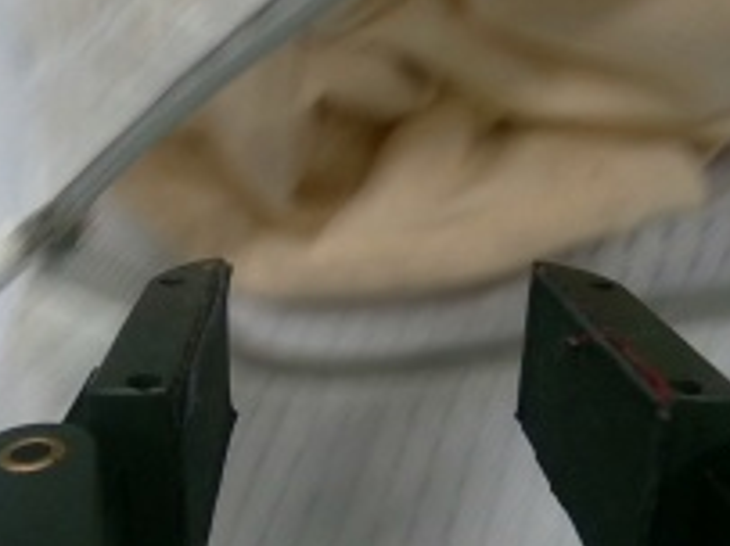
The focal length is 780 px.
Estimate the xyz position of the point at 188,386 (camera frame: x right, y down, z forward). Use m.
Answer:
(-0.018, 0.011, 0.077)

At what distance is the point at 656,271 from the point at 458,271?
0.131 ft

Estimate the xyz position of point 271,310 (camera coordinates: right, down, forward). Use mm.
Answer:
(-19, 8, 155)

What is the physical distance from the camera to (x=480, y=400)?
0.149 meters

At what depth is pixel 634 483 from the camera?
7.3 cm

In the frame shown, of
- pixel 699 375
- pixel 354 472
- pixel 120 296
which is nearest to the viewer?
pixel 699 375

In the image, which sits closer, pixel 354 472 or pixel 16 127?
pixel 354 472

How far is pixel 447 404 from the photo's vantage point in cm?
14.9

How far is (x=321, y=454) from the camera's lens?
144mm

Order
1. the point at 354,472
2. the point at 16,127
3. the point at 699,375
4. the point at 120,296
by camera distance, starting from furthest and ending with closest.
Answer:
1. the point at 16,127
2. the point at 120,296
3. the point at 354,472
4. the point at 699,375

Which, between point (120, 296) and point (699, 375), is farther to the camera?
point (120, 296)

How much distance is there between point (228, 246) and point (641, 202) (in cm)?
7.9

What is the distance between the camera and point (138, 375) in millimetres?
74

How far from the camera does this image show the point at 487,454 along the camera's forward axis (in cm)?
14.4

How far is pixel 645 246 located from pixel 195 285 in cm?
10.2

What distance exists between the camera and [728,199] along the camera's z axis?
16.8 cm

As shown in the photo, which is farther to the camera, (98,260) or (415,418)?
(98,260)

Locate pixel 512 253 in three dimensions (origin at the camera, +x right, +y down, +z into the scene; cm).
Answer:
(2.7, -0.4, 15.0)

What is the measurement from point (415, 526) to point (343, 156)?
7.1cm

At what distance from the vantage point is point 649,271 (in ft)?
0.522

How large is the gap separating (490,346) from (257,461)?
0.164 feet

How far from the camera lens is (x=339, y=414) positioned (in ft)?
0.486
